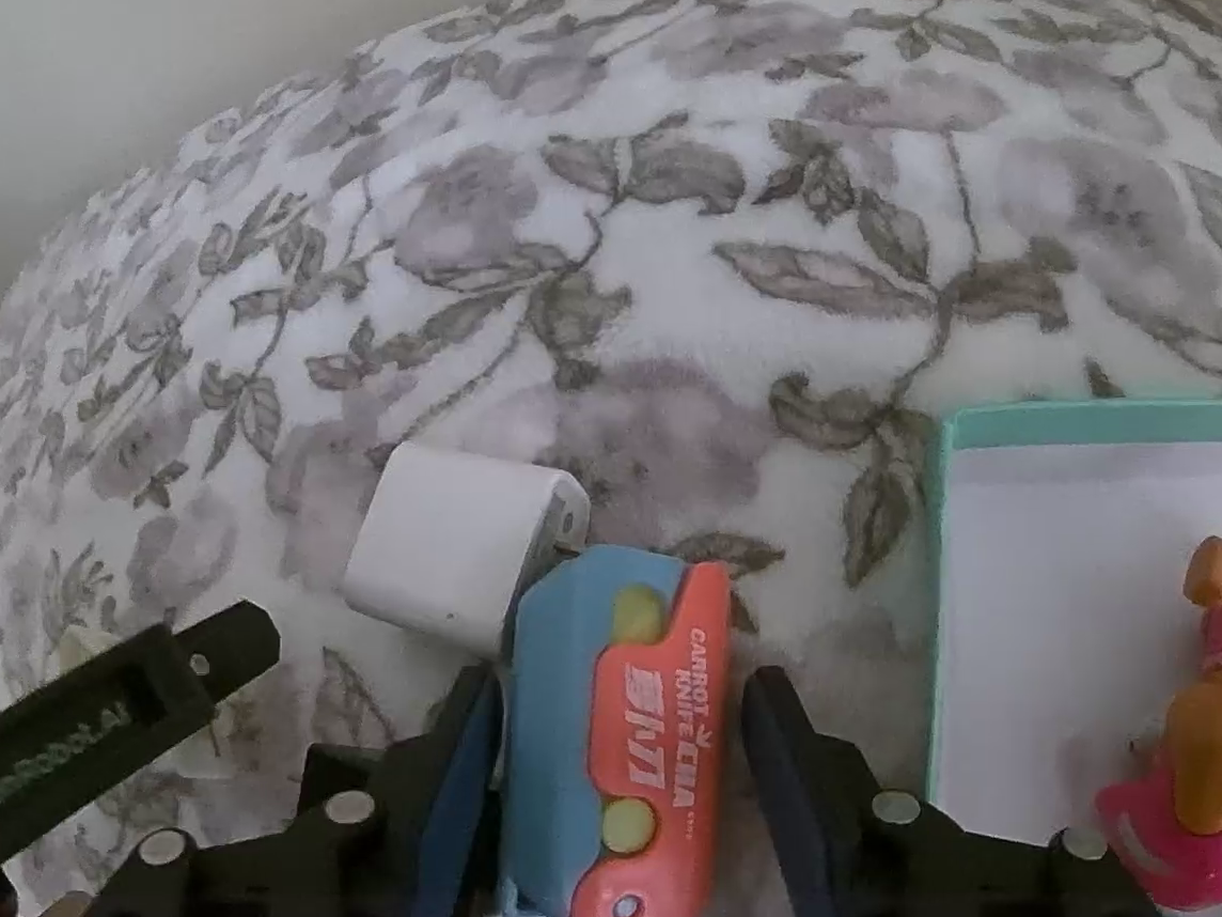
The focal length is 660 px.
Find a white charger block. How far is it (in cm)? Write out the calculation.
Position in the image: (460, 531)
Edge pixels: (434, 637), (499, 459)
Apparent size = √((499 − 434)² + (637 − 459)²) = 189 px
Real size ≈ 4.0 cm
Depth = focal length × real size ÷ apparent size = 660 × 4.0 ÷ 189 = 14.0 cm
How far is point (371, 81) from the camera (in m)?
0.291
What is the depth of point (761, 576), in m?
0.138
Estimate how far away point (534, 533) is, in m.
0.130
